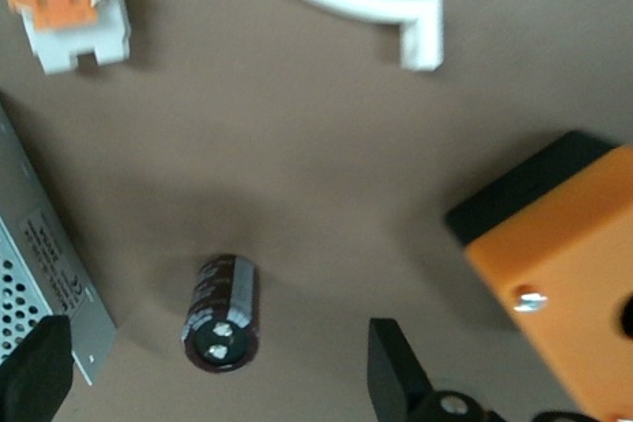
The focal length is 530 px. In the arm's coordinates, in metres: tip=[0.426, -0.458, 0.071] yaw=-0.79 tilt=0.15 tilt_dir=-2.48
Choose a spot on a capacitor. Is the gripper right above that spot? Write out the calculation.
Capacitor: pixel (223, 310)
Spot straight below the gripper: (228, 279)
Error right in the picture ≈ -0.001 m
Error up in the picture ≈ -0.005 m
Picture right, in the arm's axes = (cos(yaw), sin(yaw)) = (cos(-0.79), sin(-0.79)) = (0.704, -0.710)
Picture up, in the arm's axes = (-sin(yaw), cos(yaw)) = (0.710, 0.704)
Move = error right × picture right + error up × picture up = -0.001 × (0.704, -0.710) + (-0.005) × (0.710, 0.704) = (-0.004, -0.003) m
Target = tip + move = (0.426, -0.458) + (-0.004, -0.003) = (0.422, -0.461) m
Distance to move = √((-0.004)² + (-0.003)²) = 0.005 m
Lined up (within 0.02 m)? 0.005 < 0.02, so yes
